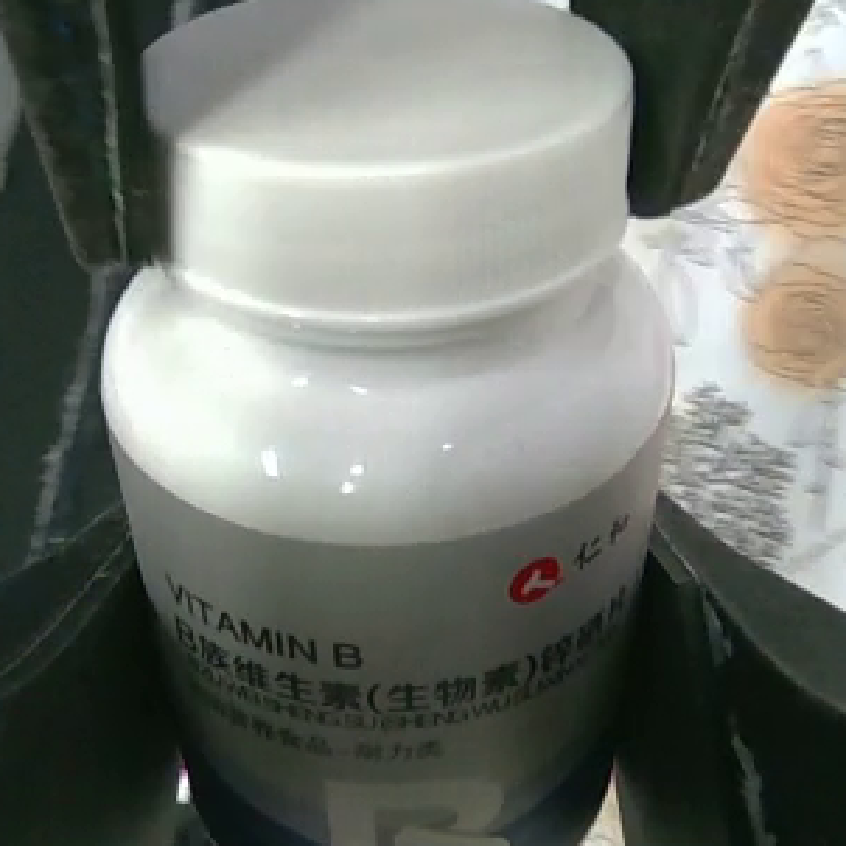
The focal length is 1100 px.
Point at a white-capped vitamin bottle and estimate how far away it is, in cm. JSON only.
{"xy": [390, 373], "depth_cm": 8.0}
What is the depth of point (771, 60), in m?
0.080
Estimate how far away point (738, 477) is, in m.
0.243
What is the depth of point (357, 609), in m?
0.084
